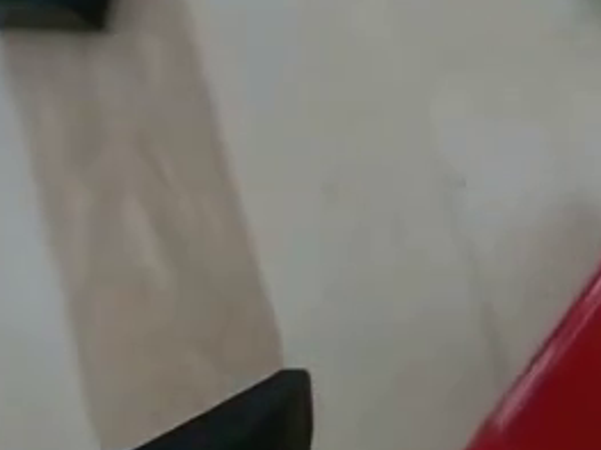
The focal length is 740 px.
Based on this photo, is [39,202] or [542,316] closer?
[542,316]

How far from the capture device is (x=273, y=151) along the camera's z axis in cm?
13.8

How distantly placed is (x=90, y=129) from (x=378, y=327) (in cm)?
6.7

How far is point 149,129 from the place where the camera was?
0.15m

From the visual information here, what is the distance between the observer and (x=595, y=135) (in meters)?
0.12

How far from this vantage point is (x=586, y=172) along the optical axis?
0.384 ft

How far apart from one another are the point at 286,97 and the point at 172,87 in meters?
0.02

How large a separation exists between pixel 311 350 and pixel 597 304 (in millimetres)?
52

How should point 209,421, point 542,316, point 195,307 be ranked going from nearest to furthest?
1. point 209,421
2. point 542,316
3. point 195,307

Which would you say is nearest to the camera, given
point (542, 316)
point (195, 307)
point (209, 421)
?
point (209, 421)

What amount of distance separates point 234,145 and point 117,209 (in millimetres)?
26

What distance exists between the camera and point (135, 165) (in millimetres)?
148

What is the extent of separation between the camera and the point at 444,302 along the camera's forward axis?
0.407ft

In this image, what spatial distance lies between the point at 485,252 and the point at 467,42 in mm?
36

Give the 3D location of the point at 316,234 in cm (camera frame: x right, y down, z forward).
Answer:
(0.3, 0.2, 13.4)

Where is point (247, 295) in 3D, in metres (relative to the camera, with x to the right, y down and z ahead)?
(-0.009, 0.013, 0.137)

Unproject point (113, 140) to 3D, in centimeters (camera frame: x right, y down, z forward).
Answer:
(-3.3, -1.5, 15.0)

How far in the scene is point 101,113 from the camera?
15.2 cm

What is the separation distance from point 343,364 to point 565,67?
64 millimetres

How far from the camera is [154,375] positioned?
143mm

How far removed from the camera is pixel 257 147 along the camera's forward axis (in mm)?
139

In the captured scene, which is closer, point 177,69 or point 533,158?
point 533,158

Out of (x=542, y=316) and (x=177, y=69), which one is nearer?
(x=542, y=316)
